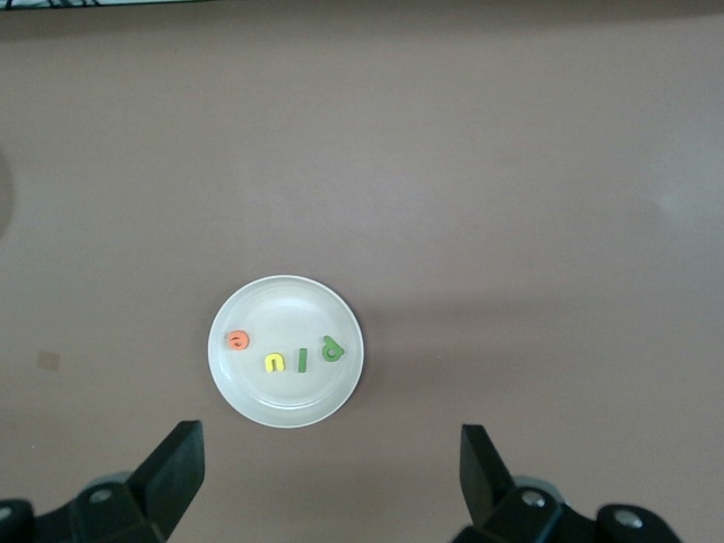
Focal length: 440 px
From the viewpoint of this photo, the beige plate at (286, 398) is 579 millimetres away.
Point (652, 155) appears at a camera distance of 558 millimetres.
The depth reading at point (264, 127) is 563 millimetres.
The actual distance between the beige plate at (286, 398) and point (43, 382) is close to 334 millimetres.
